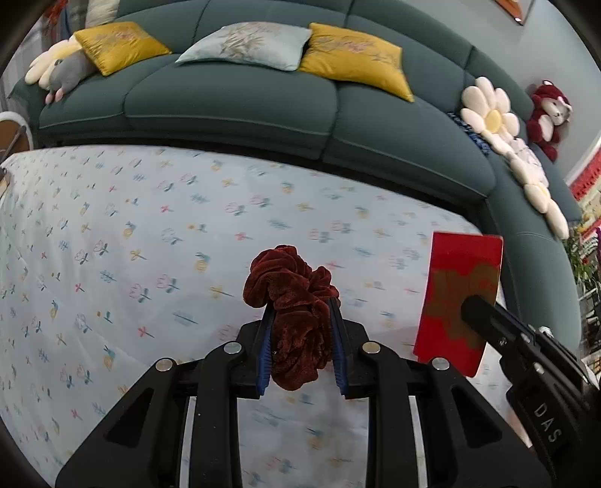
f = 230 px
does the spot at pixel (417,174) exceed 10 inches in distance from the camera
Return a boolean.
True
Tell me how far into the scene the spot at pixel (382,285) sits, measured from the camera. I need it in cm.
23.5 centimetres
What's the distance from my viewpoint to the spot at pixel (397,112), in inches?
24.0 inches
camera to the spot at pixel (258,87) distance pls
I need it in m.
0.537 metres
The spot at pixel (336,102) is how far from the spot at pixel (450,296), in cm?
65.2 centimetres
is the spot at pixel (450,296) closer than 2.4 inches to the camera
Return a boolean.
False
